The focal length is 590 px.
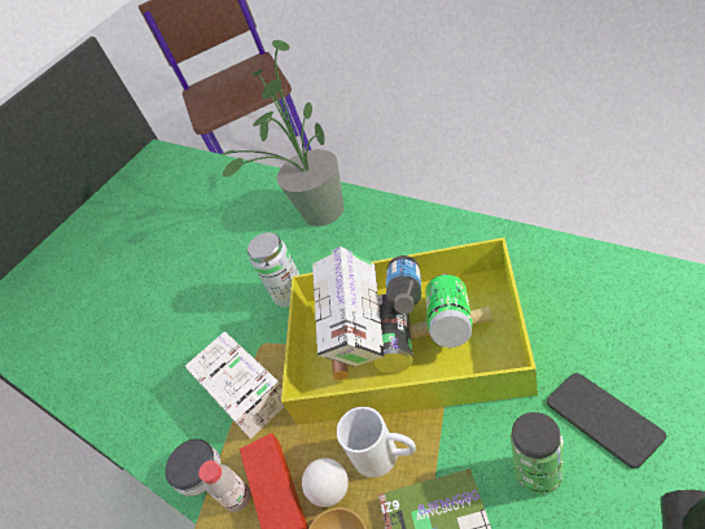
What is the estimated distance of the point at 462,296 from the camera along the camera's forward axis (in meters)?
0.950

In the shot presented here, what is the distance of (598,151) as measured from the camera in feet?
7.760

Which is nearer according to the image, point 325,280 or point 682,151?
point 325,280

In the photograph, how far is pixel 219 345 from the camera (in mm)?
1030

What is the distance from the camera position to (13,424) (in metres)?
2.219

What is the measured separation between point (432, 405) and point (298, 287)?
337mm

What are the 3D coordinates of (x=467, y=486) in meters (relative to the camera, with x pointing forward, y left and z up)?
(0.806, -0.157, -0.304)

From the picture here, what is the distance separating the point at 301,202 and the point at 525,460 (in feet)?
2.242

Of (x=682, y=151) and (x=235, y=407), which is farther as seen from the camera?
(x=682, y=151)

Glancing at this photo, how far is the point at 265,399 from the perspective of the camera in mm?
944

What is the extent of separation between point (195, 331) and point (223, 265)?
0.571ft

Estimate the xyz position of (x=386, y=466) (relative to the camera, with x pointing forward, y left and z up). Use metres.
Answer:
(0.854, -0.050, -0.293)

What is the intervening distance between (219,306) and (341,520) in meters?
0.524

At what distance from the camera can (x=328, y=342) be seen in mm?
889

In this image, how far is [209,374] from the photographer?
993 mm

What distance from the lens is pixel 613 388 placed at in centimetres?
86.7
